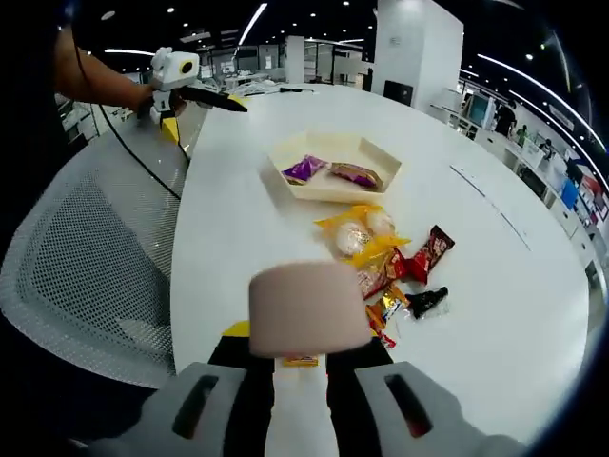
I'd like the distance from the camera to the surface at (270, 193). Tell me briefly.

The depth is 275 millimetres.

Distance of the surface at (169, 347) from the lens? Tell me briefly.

Roughly 132 millimetres from the viewpoint.

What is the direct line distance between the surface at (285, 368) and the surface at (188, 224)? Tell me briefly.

Just about 206 millimetres.

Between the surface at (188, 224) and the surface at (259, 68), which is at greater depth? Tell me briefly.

I'd go with the surface at (259, 68).

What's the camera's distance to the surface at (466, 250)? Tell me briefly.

I'd estimate 207 millimetres.

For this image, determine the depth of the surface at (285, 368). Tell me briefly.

Maybe 128 millimetres.

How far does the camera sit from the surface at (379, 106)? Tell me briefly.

Close to 819 millimetres.

